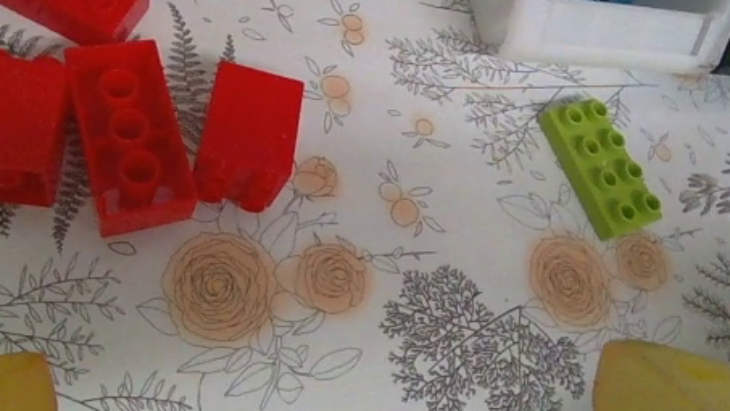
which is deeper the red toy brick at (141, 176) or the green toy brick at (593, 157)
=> The green toy brick is the more distant one.
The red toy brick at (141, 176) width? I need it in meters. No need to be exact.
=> Approximately 0.03 m.
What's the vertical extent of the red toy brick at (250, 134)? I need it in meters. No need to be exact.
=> Its top is 0.03 m up.
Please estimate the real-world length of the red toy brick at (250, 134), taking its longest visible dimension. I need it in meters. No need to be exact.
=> 0.05 m end to end.
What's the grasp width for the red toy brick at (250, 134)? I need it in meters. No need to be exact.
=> About 0.03 m across.
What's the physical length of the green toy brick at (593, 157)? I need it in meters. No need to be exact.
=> Probably 0.06 m.
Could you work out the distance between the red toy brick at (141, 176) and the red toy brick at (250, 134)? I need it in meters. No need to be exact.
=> About 0.04 m apart.
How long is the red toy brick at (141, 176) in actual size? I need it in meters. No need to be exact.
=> It measures roughly 0.07 m.
